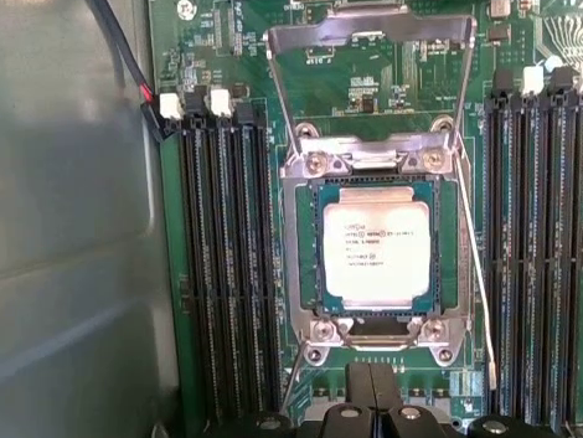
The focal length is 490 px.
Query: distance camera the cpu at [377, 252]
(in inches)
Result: Somewhere near 7.6 inches.
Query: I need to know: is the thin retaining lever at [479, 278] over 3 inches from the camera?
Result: yes
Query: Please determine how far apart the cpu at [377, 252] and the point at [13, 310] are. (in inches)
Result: Roughly 4.9 inches in a straight line.
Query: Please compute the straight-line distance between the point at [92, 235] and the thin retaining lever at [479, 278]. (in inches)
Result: About 5.8 inches.
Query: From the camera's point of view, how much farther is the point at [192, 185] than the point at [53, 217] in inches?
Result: My estimate is 2.2 inches.
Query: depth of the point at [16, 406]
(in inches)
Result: 5.3 inches, roughly.
